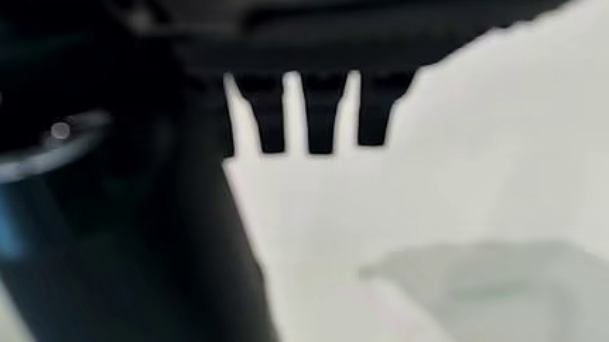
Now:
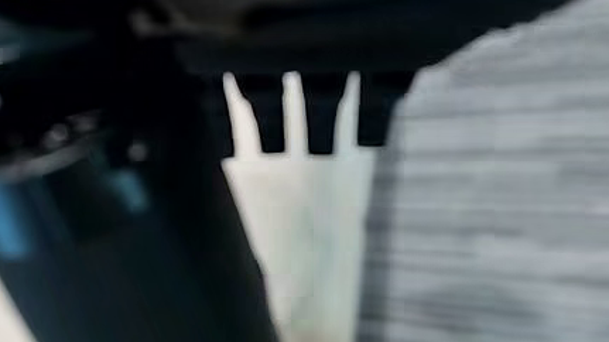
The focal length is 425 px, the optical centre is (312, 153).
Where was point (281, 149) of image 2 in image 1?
on the gripper
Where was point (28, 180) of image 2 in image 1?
on the gripper
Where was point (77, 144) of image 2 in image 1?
on the gripper
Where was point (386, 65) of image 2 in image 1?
on the gripper
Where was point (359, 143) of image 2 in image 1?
on the gripper
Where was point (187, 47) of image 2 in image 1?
on the gripper
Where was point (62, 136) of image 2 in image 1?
on the gripper
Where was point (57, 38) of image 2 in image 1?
on the gripper
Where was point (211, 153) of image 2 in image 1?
on the gripper
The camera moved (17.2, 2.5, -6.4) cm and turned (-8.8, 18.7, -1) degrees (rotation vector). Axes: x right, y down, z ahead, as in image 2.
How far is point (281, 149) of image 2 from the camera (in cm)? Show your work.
In image 1: it moves with the camera, so can't triangulate
Depth by eye ≈ 13.9 cm
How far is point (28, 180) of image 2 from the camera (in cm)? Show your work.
In image 1: it moves with the camera, so can't triangulate
Depth by eye ≈ 6.6 cm
